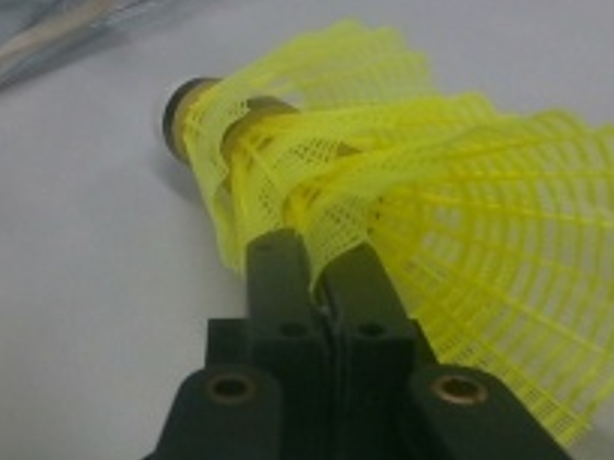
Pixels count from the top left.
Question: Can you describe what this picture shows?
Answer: A dark two-fingered gripper is at a stack of nested yellow shuttlecocks lying on a pale surface, with some clear plastic-like material in the upper left corner.

Question: Is the spot at [22, 383] farther from the camera than the spot at [504, 49], or is it the other way around? Return JSON.
Answer: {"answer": "spot at [504, 49]"}

Question: Need depth of the spot at [576, 434] from the camera. Measure in centimeters. Round it. Return JSON.
Answer: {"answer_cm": 12}

Question: The skirt at [452, 214] closer than 30 cm to the lens? Return JSON.
Answer: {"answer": true}

Question: How much farther away does the spot at [88, 353] sit than the spot at [543, 293]? Measure in centimeters. Round it. Return JSON.
Answer: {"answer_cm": 2}

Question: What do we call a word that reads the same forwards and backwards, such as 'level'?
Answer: It is called a palindrome.

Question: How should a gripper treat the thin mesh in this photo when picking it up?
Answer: It should squeeze gently so the flexible mesh isn't crushed or bent out of shape.

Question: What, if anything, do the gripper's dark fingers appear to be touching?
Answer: They appear to be touching the yellow mesh of the nested shuttlecocks.

